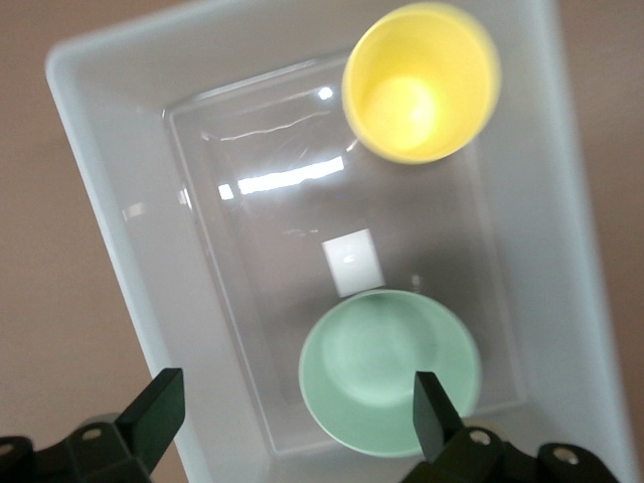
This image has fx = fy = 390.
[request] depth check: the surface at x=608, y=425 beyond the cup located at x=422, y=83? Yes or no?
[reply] No.
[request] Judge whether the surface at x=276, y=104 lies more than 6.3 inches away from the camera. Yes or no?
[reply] Yes.
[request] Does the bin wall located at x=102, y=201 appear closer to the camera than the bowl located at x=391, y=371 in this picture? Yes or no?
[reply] Yes.
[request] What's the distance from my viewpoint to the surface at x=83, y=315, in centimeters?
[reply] 31.2 centimeters.
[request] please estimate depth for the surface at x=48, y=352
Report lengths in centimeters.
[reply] 31.8 centimeters.
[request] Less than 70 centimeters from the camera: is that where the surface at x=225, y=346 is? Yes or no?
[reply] Yes.
